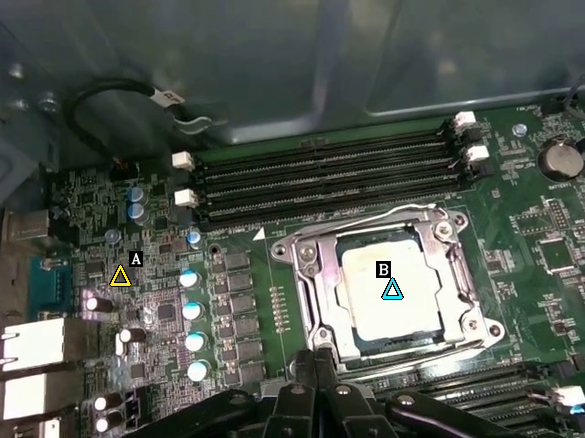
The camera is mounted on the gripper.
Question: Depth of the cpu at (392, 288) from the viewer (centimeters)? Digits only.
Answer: 17.1

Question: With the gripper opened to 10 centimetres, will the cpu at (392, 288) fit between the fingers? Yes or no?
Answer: yes

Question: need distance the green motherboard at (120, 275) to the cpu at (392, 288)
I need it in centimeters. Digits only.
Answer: 13.3

